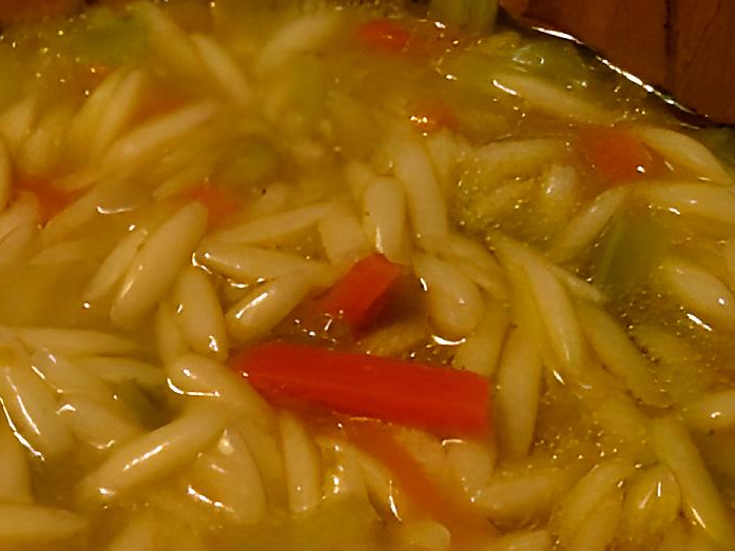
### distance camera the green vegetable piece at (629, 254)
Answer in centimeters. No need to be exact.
16

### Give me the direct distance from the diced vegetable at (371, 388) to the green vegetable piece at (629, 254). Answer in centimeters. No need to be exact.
3

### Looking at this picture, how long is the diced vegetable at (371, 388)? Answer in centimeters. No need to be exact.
2

